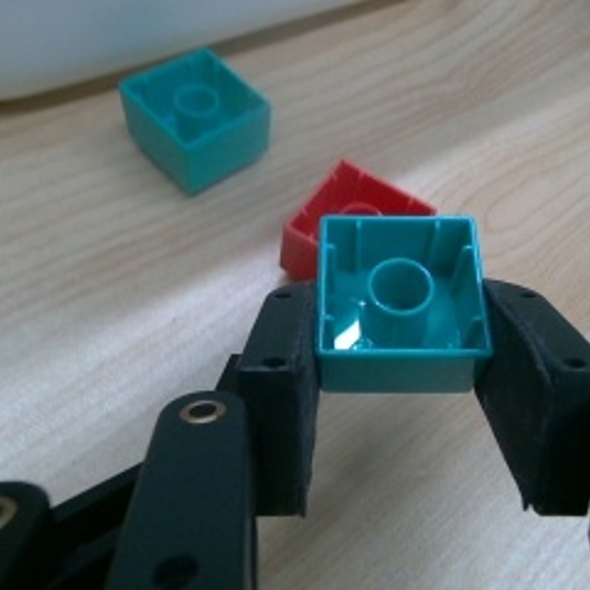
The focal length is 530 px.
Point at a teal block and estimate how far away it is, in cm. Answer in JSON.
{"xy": [195, 111], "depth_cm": 16.3}
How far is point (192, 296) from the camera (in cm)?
14.8
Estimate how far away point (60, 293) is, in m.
0.141
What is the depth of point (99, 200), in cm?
15.8
